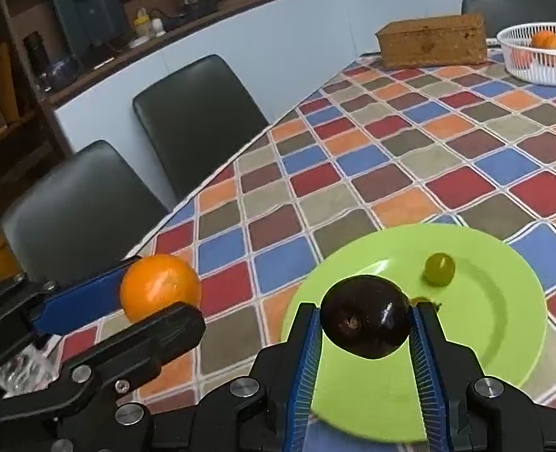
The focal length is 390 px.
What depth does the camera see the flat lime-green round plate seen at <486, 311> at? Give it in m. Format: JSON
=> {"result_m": 0.276}
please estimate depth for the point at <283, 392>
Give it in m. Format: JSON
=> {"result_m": 0.080}
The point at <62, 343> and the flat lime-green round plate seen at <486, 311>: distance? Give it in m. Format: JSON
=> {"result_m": 0.512}
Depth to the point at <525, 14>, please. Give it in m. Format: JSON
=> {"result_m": 0.844}
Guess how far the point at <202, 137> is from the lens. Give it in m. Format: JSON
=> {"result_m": 1.116}
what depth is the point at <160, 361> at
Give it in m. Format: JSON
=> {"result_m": 0.117}
